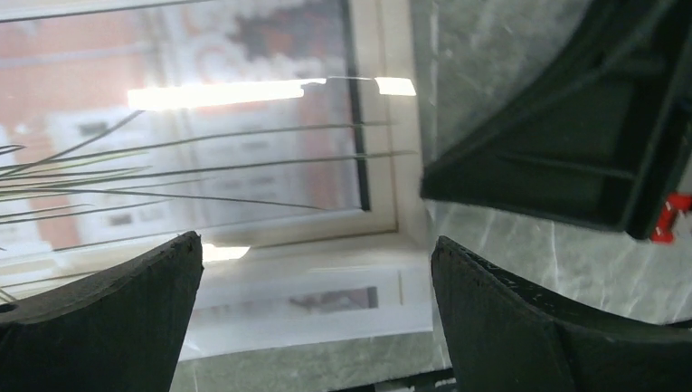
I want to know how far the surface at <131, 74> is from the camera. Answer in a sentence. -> The z-distance from the camera to the surface at <131, 74> is 16.9 centimeters.
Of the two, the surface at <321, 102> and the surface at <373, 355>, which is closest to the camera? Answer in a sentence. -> Between the surface at <373, 355> and the surface at <321, 102>, the nearer to the camera turns out to be the surface at <321, 102>.
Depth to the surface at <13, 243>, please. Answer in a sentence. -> The distance from the camera to the surface at <13, 243> is 17.3 centimeters.
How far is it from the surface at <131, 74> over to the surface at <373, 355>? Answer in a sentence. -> The real-world distance between the surface at <131, 74> and the surface at <373, 355> is approximately 20.1 centimeters.
